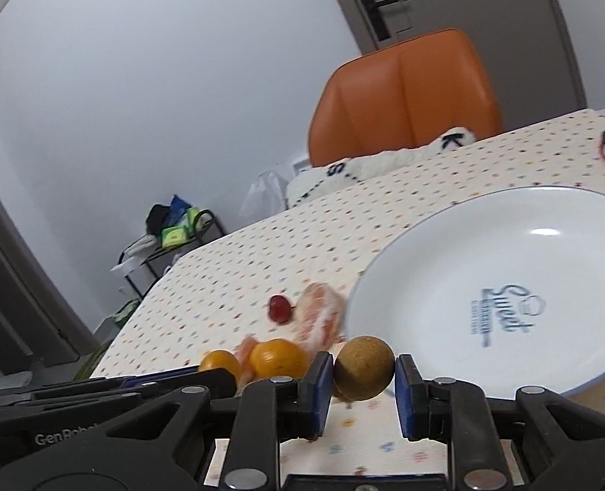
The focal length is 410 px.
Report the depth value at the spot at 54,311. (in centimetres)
254.2 centimetres
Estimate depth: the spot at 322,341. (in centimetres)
30.3 centimetres
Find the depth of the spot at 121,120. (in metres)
1.958 metres
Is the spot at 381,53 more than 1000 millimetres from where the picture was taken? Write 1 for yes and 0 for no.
0
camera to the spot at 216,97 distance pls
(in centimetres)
181.2 centimetres
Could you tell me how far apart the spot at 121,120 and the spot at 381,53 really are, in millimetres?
1604 millimetres
